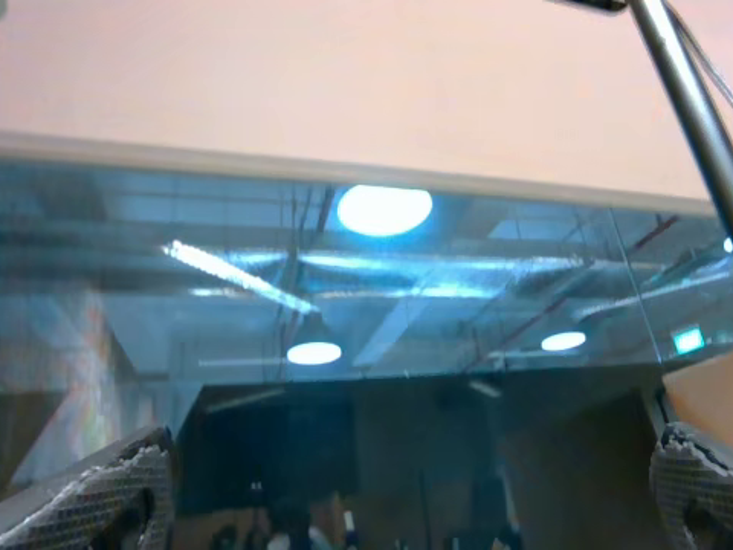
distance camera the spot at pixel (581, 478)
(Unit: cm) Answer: Approximately 98.6 cm.
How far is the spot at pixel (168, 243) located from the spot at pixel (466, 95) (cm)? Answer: My estimate is 36.1 cm.
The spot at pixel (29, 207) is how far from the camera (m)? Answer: It's roughly 0.483 m from the lens.
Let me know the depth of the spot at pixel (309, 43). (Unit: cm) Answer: About 52.3 cm from the camera.
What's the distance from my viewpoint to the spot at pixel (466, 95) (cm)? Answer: Estimated at 54.3 cm.
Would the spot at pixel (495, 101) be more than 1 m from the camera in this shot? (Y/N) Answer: N
